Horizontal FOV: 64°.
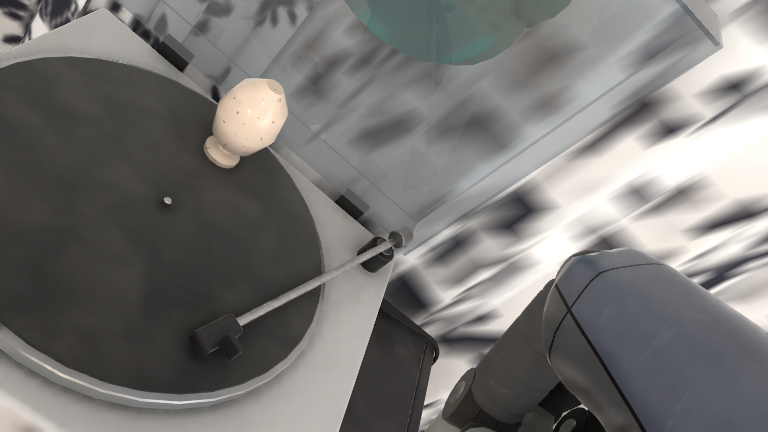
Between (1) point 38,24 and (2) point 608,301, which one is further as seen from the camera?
(1) point 38,24

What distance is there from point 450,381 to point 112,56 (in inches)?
21.04

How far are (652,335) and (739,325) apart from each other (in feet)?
0.046

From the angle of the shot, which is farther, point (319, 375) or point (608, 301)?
point (319, 375)

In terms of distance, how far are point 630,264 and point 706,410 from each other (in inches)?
1.81

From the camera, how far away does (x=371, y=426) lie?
0.559 metres

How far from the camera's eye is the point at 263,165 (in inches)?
21.71

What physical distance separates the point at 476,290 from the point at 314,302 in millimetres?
259

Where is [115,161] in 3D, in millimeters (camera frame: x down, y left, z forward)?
(-39, 194, 442)

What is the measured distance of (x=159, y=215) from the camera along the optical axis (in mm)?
441

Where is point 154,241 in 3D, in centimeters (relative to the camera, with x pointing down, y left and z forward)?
(1.8, 15.9, 42.5)

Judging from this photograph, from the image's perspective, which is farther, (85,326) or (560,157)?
(560,157)

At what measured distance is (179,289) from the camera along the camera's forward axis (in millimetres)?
416

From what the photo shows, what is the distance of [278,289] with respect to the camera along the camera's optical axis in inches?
18.78

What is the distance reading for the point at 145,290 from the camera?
39.8 centimetres

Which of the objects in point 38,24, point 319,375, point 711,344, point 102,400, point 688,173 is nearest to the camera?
point 711,344

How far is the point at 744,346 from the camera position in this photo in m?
0.092

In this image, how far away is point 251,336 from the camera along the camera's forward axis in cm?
43.4

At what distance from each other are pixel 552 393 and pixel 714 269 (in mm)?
555

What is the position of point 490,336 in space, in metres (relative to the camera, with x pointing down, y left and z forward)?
(0.145, -0.128, 0.739)

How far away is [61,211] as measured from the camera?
391 millimetres

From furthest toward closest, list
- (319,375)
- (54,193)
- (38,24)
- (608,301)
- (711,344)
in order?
(38,24) → (319,375) → (54,193) → (608,301) → (711,344)

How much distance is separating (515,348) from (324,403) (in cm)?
34.5
